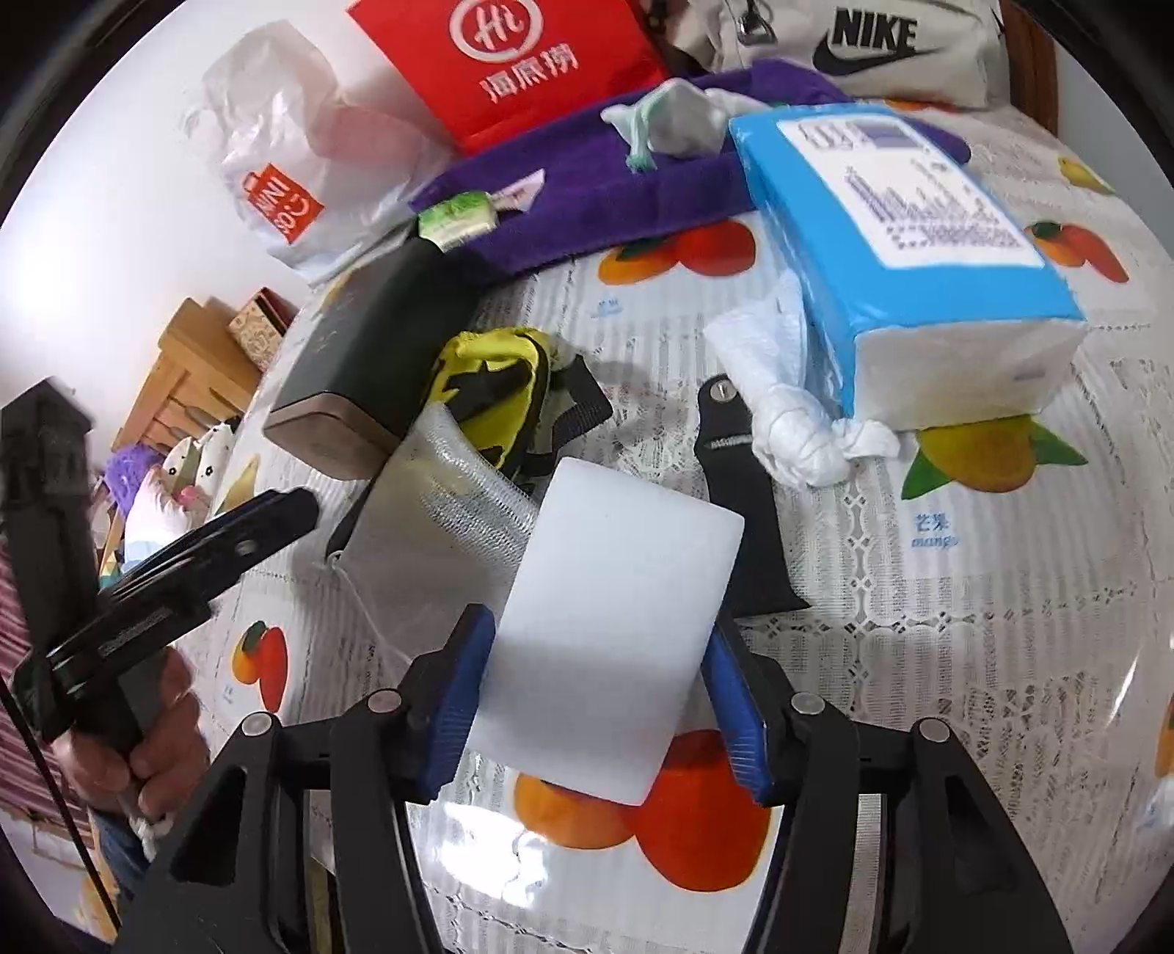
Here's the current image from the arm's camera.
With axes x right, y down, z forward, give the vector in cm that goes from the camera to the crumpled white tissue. (5.8, -2.2, 12.4)
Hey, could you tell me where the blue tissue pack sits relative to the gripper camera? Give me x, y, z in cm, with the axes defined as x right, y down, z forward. (9.3, -8.5, 9.4)
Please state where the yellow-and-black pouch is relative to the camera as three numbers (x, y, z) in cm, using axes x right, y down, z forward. (-4.0, -4.3, 18.1)
